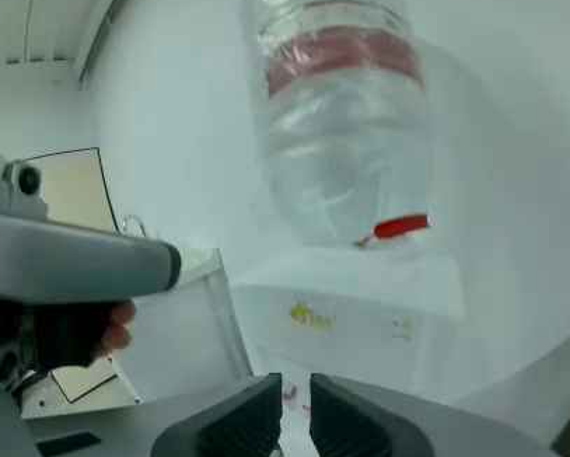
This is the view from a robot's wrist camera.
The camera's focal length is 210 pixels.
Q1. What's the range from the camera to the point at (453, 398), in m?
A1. 0.298

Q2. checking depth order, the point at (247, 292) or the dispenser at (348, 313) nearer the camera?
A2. dispenser at (348, 313)

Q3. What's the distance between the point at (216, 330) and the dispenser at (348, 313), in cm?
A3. 70.6

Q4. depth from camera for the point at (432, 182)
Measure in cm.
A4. 22.5

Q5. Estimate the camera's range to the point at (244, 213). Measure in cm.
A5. 63.6

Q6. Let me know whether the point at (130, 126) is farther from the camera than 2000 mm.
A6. no

